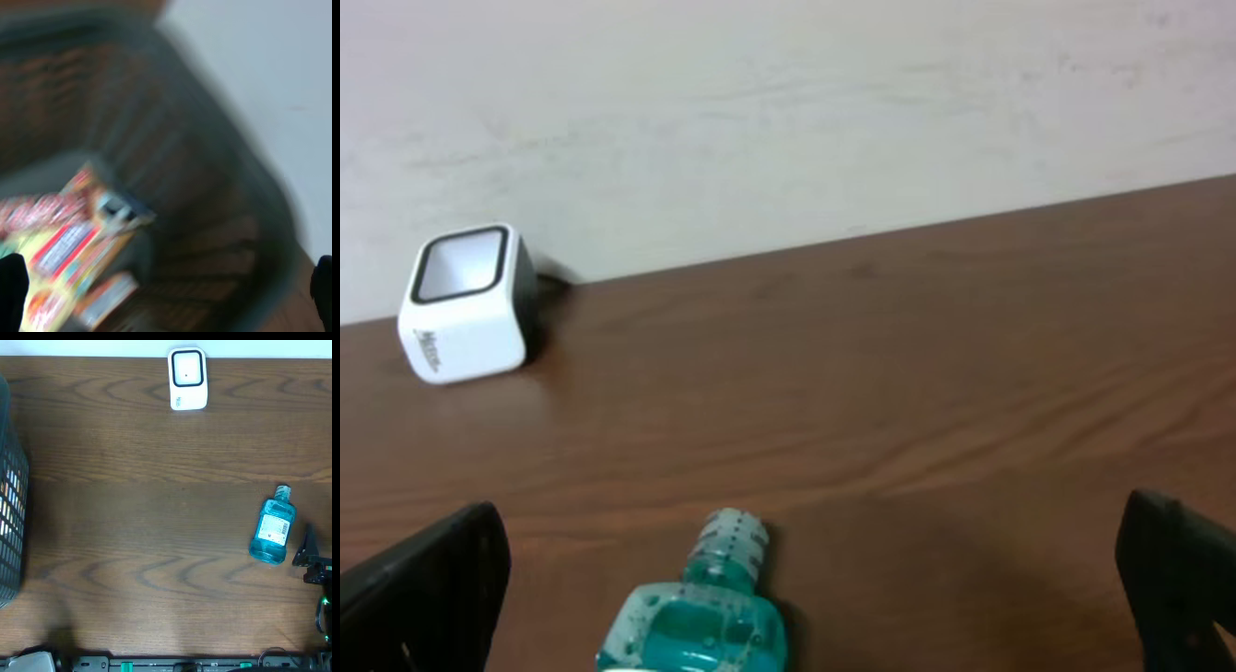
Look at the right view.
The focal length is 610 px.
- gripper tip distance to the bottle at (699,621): 16 centimeters.
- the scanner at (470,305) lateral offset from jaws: Left 25 centimeters.
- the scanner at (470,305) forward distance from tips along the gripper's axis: 34 centimeters.
